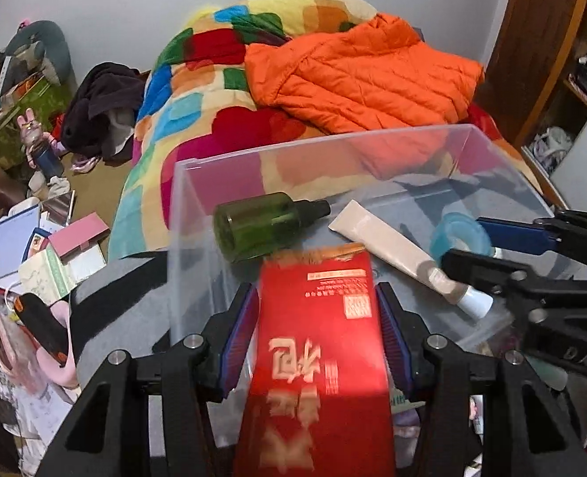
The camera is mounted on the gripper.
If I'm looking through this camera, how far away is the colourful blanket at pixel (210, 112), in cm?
From the viewpoint of this photo, the colourful blanket at pixel (210, 112) is 46.2 centimetres away.
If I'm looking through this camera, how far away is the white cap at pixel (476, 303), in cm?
From the viewpoint of this photo, the white cap at pixel (476, 303) is 15.9 centimetres away.
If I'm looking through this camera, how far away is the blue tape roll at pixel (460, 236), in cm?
From the viewpoint of this photo, the blue tape roll at pixel (460, 236) is 14.1 centimetres away.
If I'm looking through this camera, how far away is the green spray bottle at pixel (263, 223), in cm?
From the viewpoint of this photo, the green spray bottle at pixel (263, 223) is 18.4 centimetres away.
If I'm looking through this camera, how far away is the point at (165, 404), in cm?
From the viewpoint of this photo, the point at (165, 404) is 5.5 centimetres away.
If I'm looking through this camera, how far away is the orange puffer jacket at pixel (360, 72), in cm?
From the viewpoint of this photo, the orange puffer jacket at pixel (360, 72) is 41.2 centimetres away.
